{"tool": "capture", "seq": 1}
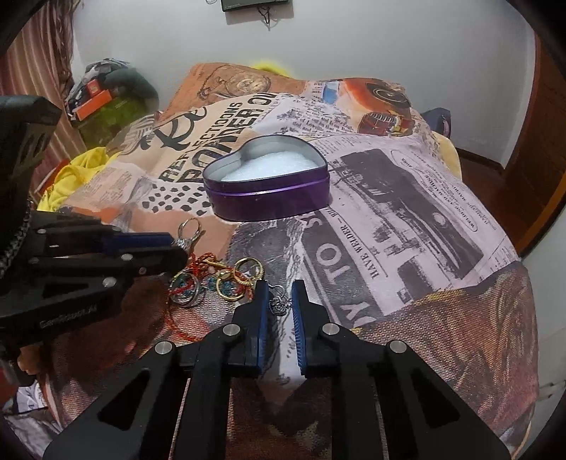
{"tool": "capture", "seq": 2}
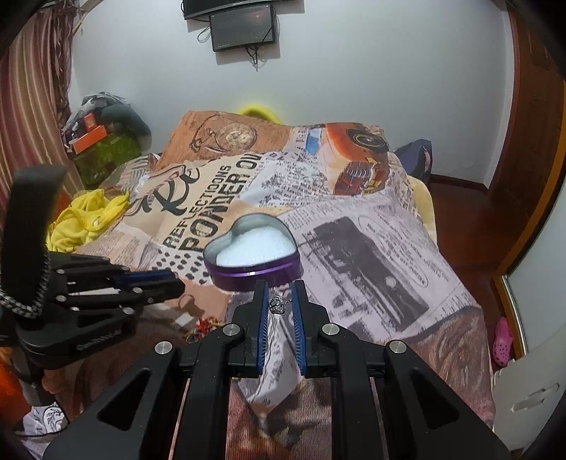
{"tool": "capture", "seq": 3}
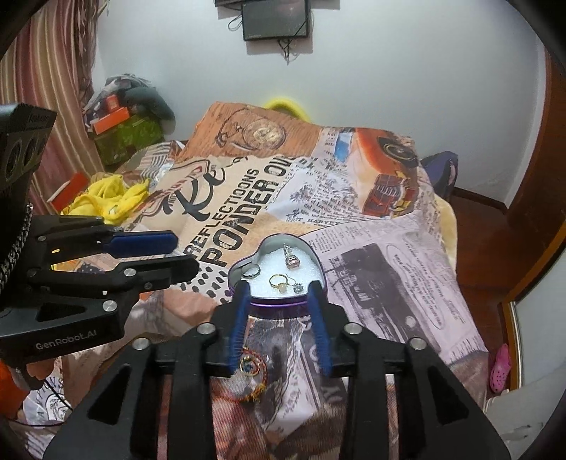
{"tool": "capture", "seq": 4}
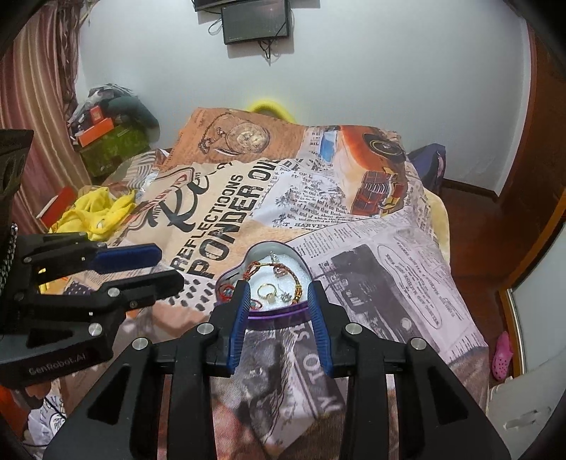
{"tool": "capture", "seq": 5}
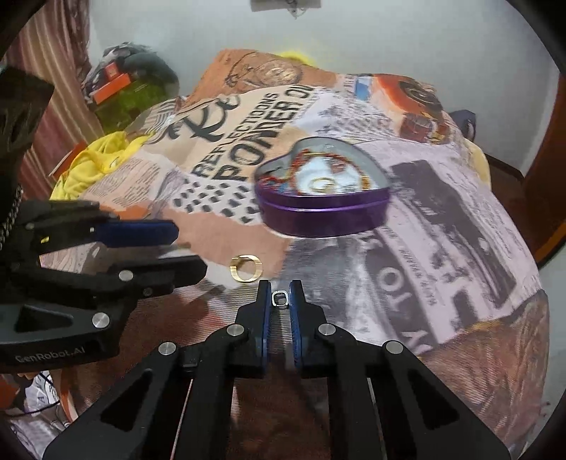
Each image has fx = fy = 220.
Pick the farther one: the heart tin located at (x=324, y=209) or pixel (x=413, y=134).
pixel (x=413, y=134)
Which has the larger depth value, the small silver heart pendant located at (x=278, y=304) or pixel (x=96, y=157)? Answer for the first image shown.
pixel (x=96, y=157)
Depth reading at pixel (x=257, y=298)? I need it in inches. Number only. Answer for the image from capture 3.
7.7
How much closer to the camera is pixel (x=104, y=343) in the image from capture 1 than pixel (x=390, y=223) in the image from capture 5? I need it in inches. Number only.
2.1
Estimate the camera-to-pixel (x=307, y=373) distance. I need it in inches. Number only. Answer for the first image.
2.6
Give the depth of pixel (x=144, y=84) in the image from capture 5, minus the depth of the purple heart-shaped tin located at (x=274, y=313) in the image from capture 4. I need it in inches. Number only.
36.2
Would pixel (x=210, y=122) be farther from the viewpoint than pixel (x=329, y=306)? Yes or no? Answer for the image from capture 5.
yes
